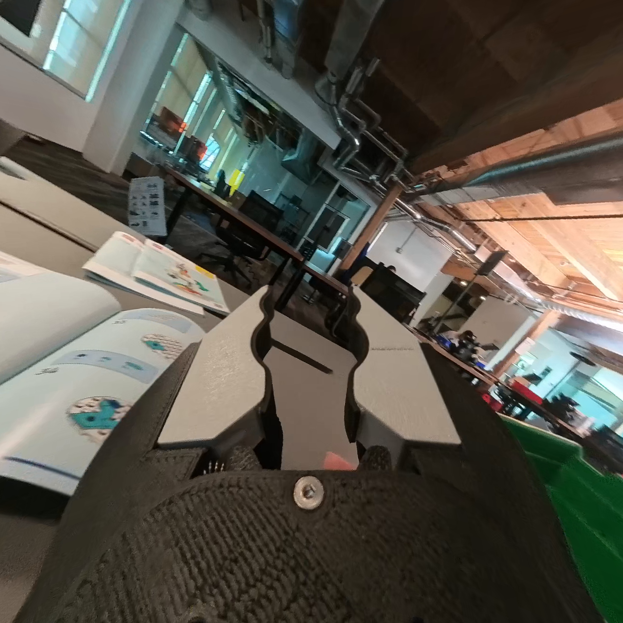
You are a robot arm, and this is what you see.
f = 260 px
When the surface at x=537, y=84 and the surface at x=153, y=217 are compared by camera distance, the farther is the surface at x=537, y=84.
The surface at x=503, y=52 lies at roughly 2.31 m from the camera.
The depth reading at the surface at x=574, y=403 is 3.19 m.
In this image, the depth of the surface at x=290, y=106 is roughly 4.24 m.
